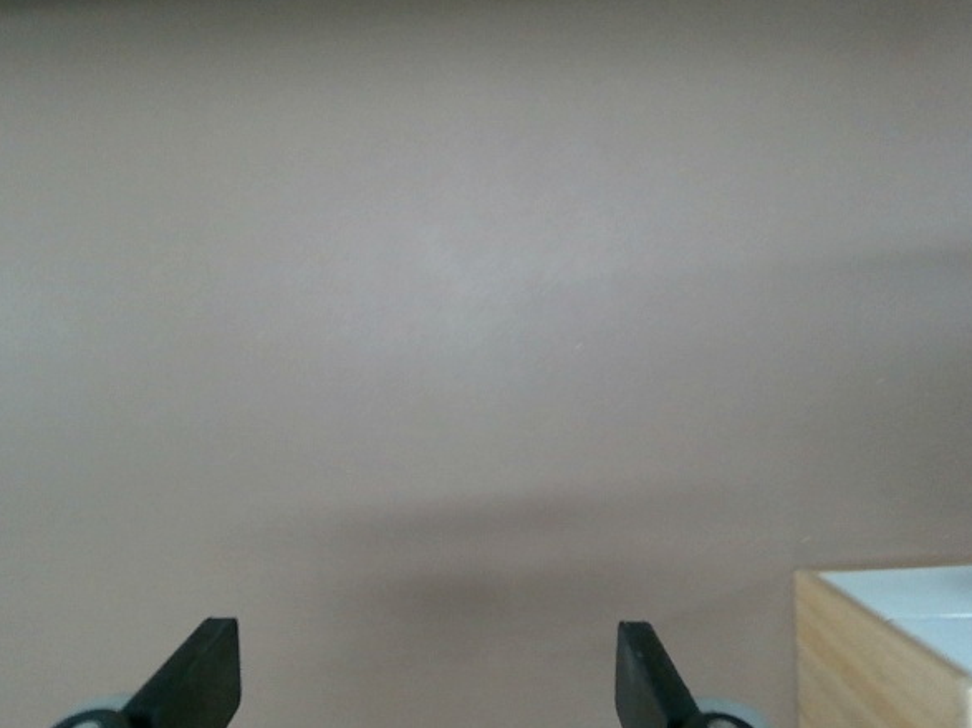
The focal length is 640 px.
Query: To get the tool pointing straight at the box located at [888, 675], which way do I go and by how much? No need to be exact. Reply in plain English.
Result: That's 287 mm right and 148 mm down.
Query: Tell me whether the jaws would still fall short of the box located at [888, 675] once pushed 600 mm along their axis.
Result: No
